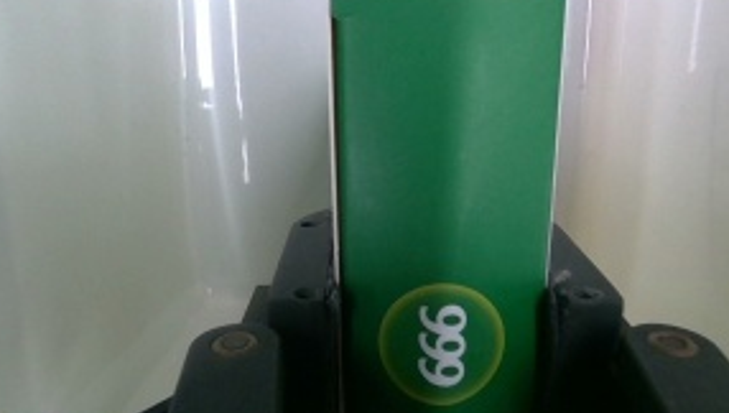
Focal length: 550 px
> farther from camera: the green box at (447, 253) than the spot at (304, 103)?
no
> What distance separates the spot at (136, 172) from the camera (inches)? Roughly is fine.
about 8 in
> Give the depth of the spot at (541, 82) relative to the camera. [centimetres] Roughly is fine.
about 7 cm
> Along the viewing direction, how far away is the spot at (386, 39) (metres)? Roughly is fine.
about 0.07 m
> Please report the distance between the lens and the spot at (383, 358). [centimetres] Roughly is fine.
about 8 cm
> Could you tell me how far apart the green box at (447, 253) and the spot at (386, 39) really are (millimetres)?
about 29 mm
